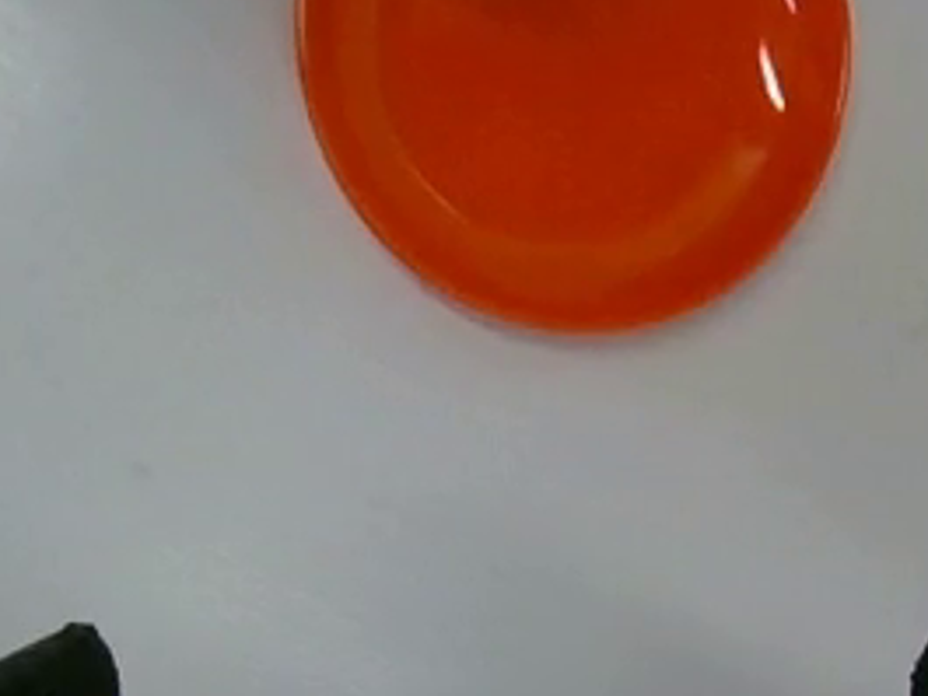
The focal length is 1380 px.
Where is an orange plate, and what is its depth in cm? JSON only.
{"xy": [576, 15], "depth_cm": 36.6}
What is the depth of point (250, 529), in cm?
36.5
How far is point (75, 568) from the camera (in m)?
0.354
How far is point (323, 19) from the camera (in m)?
0.346
